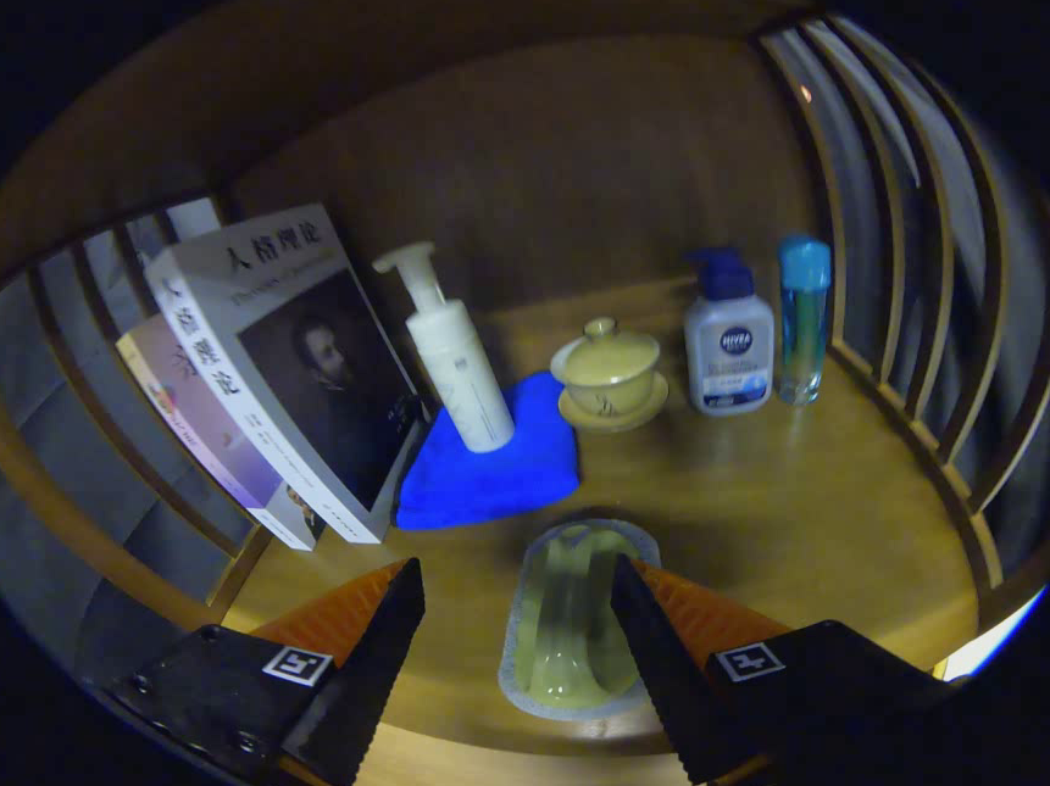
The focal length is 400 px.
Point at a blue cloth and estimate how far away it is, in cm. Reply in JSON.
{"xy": [467, 486], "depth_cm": 26.2}
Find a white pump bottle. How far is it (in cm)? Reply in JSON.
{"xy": [440, 324], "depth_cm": 24.6}
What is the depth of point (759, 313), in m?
0.218
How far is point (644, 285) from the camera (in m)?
0.307
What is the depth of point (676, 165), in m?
0.236
